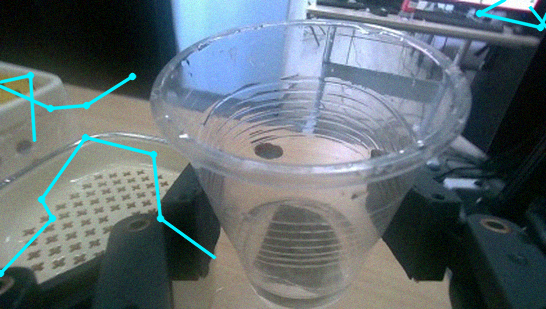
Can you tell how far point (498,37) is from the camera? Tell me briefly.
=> Along the camera's viewing axis, point (498,37) is 127.0 centimetres out.
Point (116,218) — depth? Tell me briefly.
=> The camera's distance to point (116,218) comes out to 20.5 centimetres.
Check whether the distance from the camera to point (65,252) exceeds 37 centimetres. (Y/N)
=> N
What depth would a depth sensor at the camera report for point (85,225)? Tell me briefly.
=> Point (85,225) appears at a camera distance of 19.8 centimetres.
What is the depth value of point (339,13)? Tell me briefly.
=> The camera sees point (339,13) at a depth of 138.1 centimetres.
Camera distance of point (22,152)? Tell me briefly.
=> Along the camera's viewing axis, point (22,152) is 25.7 centimetres out.
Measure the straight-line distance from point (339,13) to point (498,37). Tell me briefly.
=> From point (339,13) to point (498,37) it is 73.2 centimetres.
